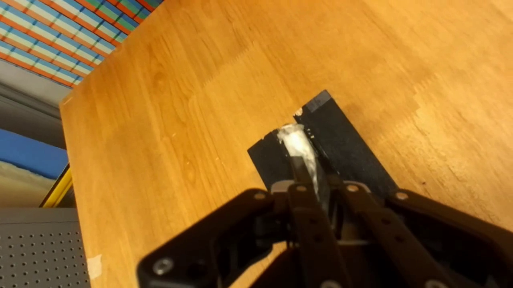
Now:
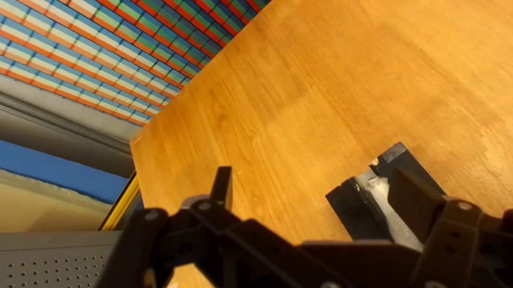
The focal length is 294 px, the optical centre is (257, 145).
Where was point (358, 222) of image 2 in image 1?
[278, 177]
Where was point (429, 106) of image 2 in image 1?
[367, 63]
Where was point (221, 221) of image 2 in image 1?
on the gripper
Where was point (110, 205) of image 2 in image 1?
[53, 181]
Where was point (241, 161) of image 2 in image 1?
[175, 122]
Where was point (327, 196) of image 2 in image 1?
[248, 150]
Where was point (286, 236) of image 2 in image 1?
[216, 202]
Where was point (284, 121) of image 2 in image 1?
[222, 79]
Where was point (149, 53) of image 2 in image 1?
[93, 11]
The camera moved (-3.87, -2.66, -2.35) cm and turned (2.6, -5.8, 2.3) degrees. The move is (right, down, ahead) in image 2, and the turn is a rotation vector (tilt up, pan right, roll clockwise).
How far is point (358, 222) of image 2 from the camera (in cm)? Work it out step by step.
Match in image 1: (278, 177)
Lens distortion: small
With the camera's turn undone = (278, 177) rotated by (-2.6, 5.8, -2.3) degrees = (310, 190)
Shift in x = 310 − 358 = -48 px
Pixels from centre = 310 − 257 = 53 px
Depth = (focal length × move right − pixels from centre × move ahead) / shift = (294 × (-3.87) − 53 × (-2.35)) / (-48) = (-1137.78 − (-124.55)) / (-48) = -1013.23 / (-48) = 21.1 cm
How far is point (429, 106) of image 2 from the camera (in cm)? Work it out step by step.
Match in image 1: (367, 63)
Lens distortion: small
With the camera's turn undone = (367, 63) rotated by (-2.6, 5.8, -2.3) degrees = (397, 69)
Shift in y = 69 − 106 = -37 px
Pixels from centre = 69 − 145 = -76 px
Depth = (focal length × move down − pixels from centre × move ahead) / shift = (294 × (-2.66) − (-76) × (-2.35)) / (-37) = (-782.04 − 178.6) / (-37) = -960.64 / (-37) = 26.0 cm
